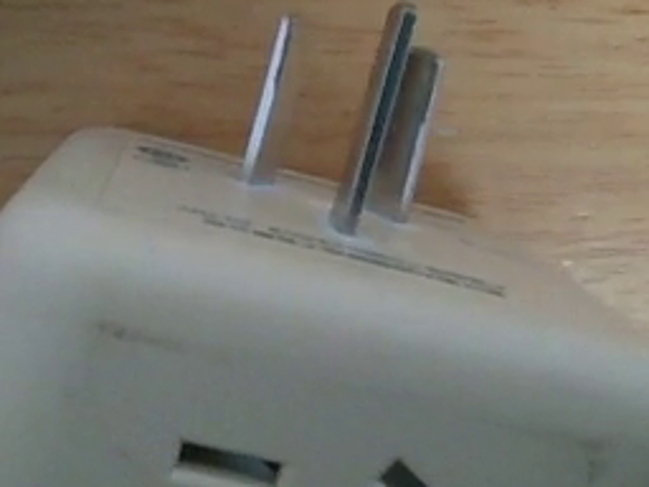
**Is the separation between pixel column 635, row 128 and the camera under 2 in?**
No

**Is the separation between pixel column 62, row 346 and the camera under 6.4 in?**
Yes

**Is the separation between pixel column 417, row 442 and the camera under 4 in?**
Yes

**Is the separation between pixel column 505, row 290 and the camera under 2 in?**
No

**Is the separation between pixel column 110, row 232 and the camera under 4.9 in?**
Yes

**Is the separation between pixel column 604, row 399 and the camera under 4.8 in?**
Yes

